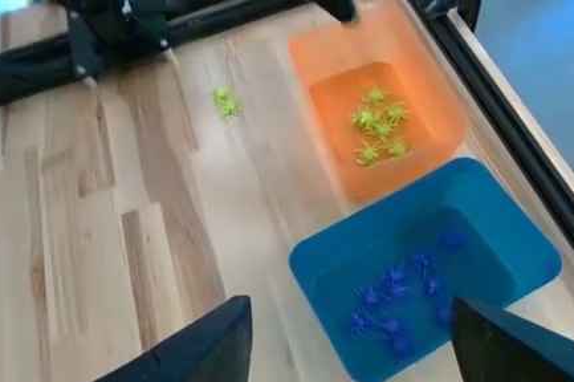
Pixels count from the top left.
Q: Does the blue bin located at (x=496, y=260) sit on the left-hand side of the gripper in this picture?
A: Nope.
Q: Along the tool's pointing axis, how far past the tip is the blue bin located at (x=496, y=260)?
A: 266 mm or so.
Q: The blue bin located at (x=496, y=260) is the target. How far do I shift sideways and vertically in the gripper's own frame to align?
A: You'd move 153 mm right and 102 mm down.
